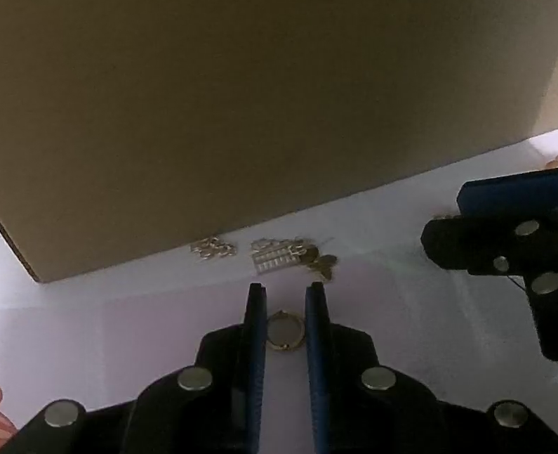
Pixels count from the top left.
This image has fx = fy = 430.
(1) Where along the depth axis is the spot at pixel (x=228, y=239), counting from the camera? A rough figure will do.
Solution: 15 centimetres
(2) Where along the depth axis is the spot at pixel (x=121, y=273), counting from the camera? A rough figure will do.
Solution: 14 centimetres
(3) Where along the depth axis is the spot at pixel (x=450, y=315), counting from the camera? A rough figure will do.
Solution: 13 centimetres
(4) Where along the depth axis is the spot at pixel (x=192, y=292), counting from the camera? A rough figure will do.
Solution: 14 centimetres
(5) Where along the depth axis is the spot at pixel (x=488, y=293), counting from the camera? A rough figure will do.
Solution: 14 centimetres
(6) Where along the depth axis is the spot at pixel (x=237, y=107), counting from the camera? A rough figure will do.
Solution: 11 centimetres
